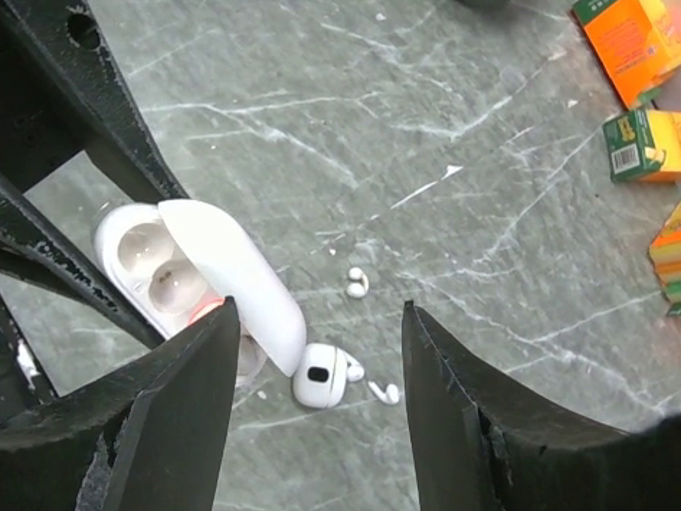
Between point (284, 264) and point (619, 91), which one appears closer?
point (284, 264)

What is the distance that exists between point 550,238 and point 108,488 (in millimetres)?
612

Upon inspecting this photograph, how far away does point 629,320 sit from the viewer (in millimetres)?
642

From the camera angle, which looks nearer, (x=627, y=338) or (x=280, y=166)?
(x=280, y=166)

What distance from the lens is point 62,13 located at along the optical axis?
142mm

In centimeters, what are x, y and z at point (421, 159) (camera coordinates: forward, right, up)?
(57.8, 8.2, 9.9)

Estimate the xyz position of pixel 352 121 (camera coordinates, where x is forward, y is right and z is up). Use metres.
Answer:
(0.557, 0.011, 0.132)

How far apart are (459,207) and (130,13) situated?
0.363 metres

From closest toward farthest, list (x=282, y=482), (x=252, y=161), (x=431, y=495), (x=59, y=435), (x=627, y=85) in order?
(x=59, y=435), (x=431, y=495), (x=282, y=482), (x=252, y=161), (x=627, y=85)

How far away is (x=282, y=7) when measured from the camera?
0.550 metres

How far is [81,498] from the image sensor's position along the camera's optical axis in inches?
2.42

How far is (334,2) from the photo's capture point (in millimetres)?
572

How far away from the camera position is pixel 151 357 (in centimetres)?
10.5

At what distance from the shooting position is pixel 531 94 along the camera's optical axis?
2.116 ft

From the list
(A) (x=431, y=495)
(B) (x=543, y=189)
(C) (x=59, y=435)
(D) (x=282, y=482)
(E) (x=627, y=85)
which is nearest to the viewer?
(C) (x=59, y=435)

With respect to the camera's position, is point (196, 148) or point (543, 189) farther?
point (543, 189)

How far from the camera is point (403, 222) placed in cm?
55.9

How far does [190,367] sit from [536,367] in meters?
0.544

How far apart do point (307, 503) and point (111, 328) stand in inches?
8.63

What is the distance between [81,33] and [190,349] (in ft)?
0.307

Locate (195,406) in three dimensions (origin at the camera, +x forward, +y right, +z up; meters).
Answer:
(0.106, -0.027, -0.028)

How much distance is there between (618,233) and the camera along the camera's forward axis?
0.657 meters

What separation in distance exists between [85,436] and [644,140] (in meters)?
0.690
